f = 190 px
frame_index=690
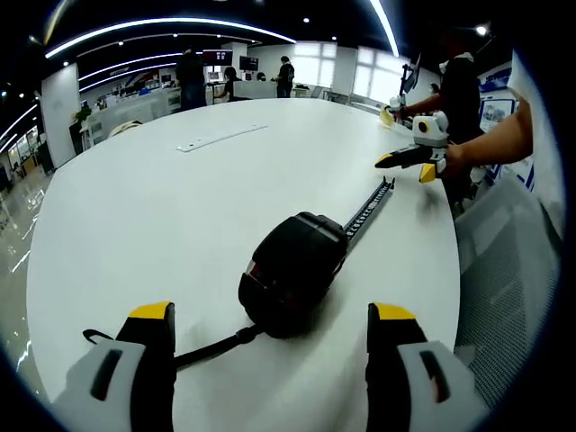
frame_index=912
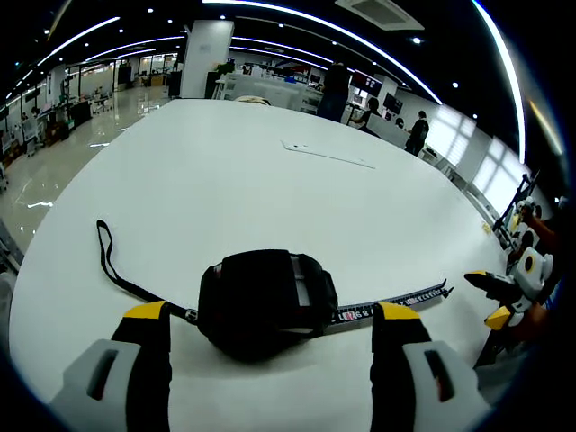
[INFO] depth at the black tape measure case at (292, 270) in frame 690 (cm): 9.6
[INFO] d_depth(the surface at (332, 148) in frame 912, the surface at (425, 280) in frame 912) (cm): 30.7
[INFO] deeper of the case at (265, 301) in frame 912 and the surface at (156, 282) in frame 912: surface at (156, 282) in frame 912
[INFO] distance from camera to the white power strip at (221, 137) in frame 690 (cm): 45.2
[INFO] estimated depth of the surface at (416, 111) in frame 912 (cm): 443.4
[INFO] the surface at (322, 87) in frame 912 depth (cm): 247.8
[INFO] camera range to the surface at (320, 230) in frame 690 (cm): 10.7
